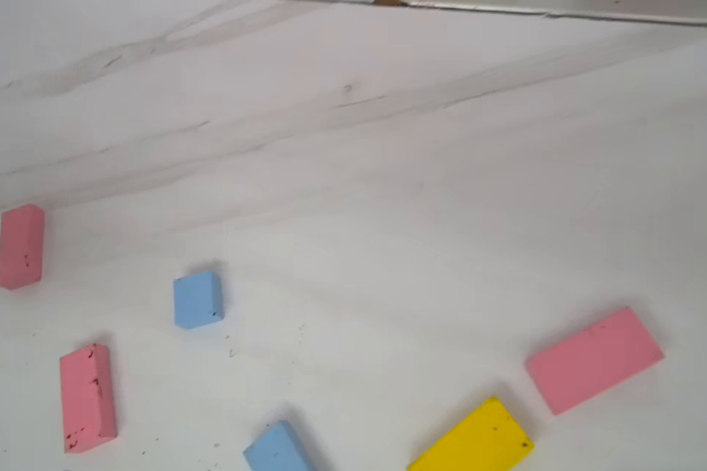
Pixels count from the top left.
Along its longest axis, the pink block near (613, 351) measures 62 mm.
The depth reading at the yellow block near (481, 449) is 255 mm.
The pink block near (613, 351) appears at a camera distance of 256 mm.
